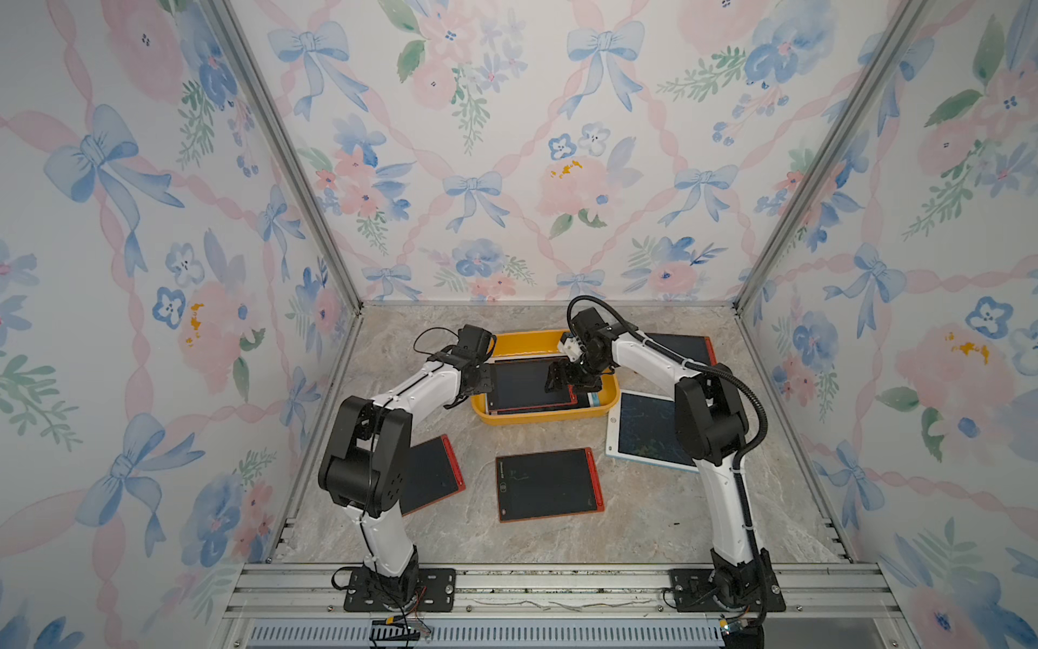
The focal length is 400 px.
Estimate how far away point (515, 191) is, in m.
0.99
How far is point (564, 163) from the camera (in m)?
0.94
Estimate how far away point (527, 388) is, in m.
1.03
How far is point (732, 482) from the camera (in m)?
0.62
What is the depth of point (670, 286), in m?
1.22
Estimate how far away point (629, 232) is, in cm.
107.7
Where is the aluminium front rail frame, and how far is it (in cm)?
(496, 608), 74.4 cm
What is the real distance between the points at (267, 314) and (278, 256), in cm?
13.7
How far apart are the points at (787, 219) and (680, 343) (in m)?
0.40
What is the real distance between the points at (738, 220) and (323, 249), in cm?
109.0
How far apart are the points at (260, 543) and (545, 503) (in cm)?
59.6
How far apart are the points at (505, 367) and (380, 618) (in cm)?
59.8
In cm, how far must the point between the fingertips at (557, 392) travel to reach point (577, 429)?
10.0
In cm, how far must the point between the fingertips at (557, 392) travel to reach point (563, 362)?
11.1
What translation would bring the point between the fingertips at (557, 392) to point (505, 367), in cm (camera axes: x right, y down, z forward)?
-13.4, -5.8, 8.5
